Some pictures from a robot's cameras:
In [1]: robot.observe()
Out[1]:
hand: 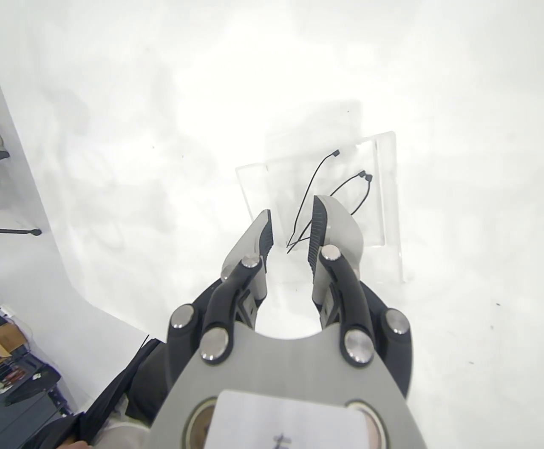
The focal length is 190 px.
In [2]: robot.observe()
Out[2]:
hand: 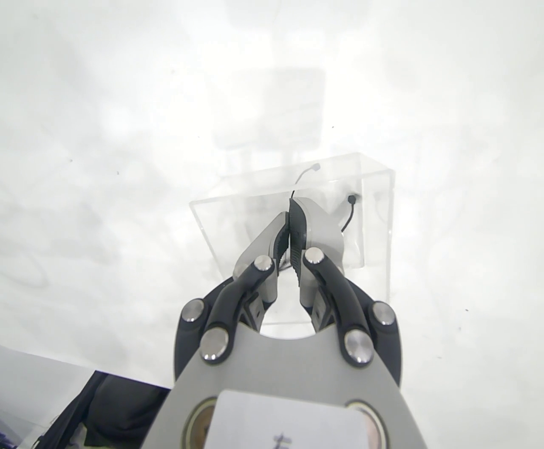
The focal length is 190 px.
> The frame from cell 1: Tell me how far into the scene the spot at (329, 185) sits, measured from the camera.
15 cm
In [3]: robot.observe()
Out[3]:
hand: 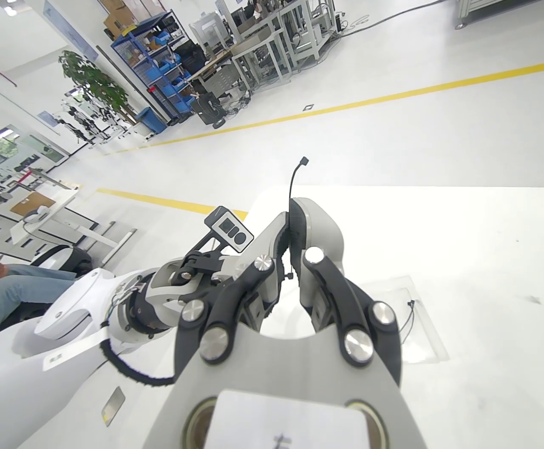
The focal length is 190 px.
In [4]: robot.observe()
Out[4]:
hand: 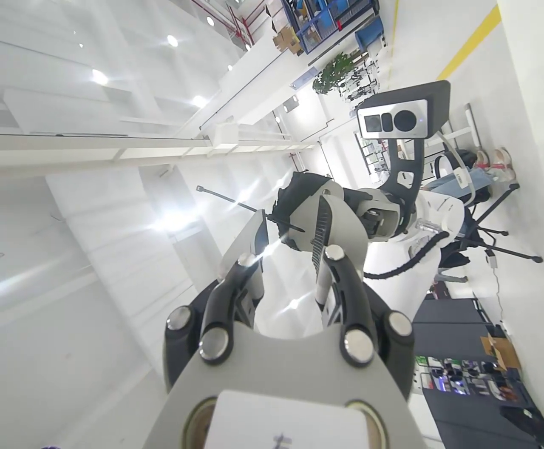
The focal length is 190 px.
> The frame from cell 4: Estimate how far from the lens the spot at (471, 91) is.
181 cm
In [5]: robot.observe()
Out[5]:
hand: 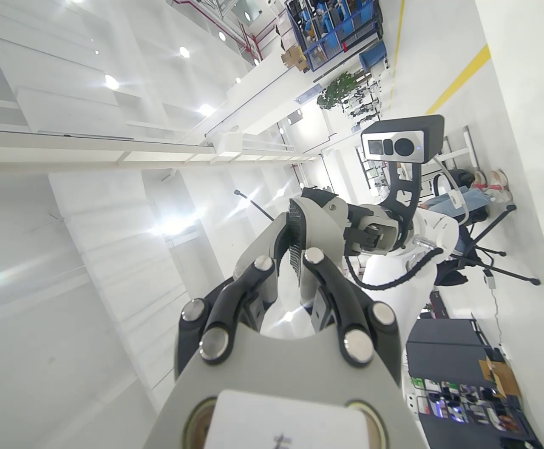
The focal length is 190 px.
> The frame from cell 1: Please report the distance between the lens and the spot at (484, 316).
16 cm
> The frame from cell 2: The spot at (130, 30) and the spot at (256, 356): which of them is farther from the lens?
the spot at (130, 30)
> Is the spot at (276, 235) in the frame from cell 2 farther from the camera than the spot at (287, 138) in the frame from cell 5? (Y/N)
N
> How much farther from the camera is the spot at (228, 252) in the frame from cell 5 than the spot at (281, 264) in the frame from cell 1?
463 cm
